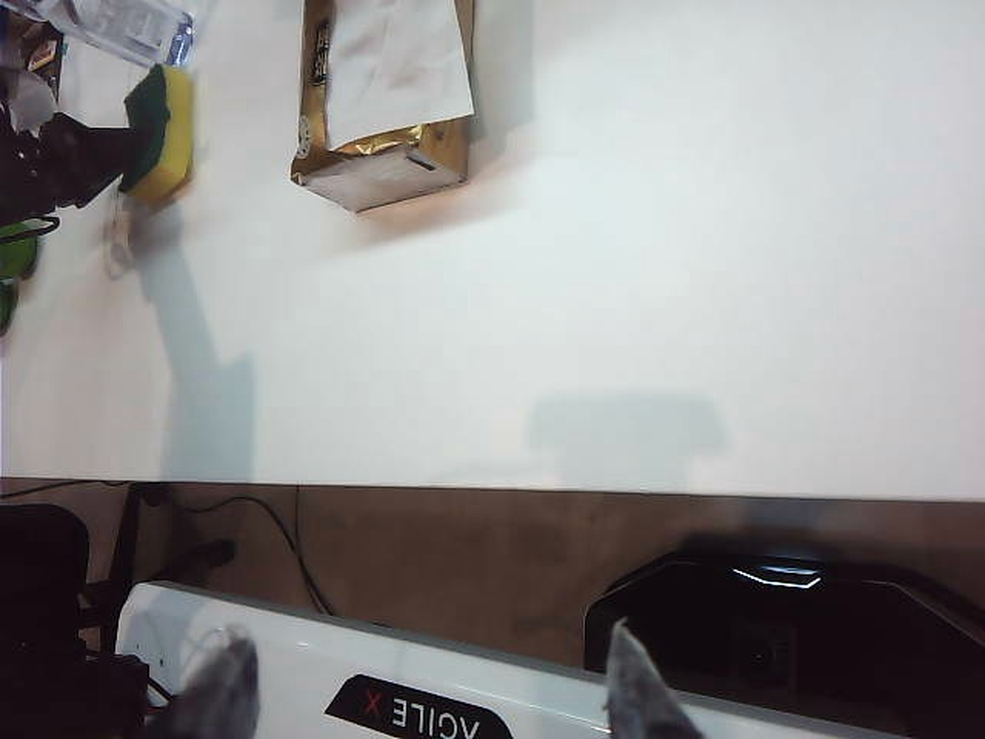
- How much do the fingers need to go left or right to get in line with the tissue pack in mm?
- Left: 45 millimetres
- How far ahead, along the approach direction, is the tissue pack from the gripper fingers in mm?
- 326 millimetres
